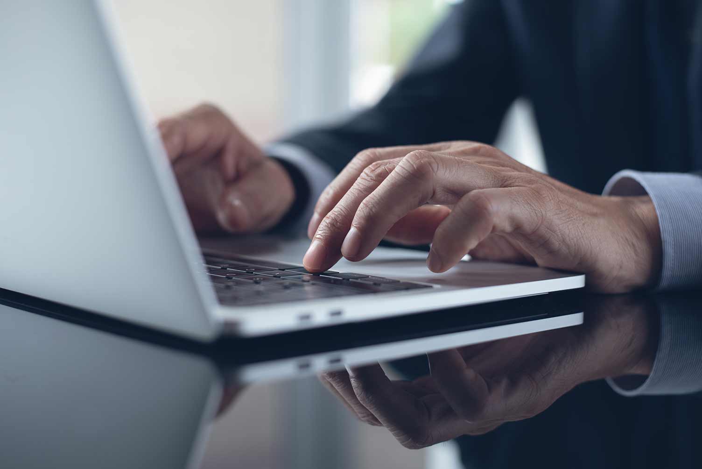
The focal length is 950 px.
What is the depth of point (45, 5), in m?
0.373
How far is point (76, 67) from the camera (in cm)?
36.8
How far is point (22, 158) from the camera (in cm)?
41.9
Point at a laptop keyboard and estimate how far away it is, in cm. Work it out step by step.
Position in the image: (288, 281)
Opposite edges: (210, 279), (430, 286)
Size in the image = sqrt((430 - 210)^2 + (286 - 279)^2) = 220 px
Physical size: about 10.3 cm
Distance from the camera = focal length * physical size / size in the image = 950 * 10.3 / 220 = 44.5 cm
